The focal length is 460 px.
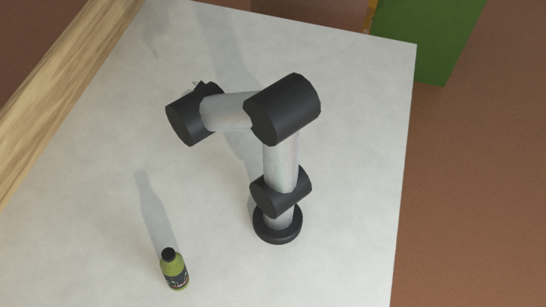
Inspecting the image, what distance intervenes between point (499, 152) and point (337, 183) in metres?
1.411

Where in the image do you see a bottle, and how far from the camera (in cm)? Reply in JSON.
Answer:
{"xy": [173, 269], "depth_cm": 101.1}

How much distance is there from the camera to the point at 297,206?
1216mm

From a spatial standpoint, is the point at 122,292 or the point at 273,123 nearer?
the point at 273,123

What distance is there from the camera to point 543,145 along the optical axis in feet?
7.741

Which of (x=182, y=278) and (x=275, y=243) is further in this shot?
(x=275, y=243)

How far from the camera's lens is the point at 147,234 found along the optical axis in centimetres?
119.2

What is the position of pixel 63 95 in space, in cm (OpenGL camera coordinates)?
(-63.0, 17.5, -136.6)

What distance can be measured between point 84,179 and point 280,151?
66.7 cm

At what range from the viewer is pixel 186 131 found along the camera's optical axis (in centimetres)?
93.3

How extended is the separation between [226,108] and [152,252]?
0.489 meters

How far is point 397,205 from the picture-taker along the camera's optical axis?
1.269 meters

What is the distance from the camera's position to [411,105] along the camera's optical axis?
8.173ft

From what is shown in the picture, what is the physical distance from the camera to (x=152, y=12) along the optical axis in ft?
5.616

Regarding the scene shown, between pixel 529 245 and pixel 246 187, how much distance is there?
1.465 meters

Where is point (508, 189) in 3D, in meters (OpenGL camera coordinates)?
(1.136, -0.175, -2.197)

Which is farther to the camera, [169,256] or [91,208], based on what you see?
[91,208]

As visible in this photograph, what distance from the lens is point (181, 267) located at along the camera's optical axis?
3.364 feet
